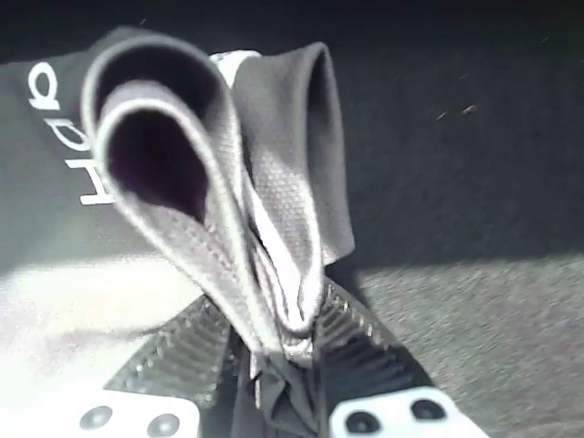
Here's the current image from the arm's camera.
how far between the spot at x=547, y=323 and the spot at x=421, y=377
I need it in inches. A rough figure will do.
Around 6 inches, point to point.

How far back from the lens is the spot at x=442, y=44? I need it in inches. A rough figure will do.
Depth: 8 inches.

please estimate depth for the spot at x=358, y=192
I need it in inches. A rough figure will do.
About 7 inches.

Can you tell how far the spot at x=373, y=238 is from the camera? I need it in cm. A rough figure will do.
The depth is 19 centimeters.

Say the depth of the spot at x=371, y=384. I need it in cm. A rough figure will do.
Somewhere near 9 centimeters.

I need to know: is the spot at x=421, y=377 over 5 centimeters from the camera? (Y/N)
Y

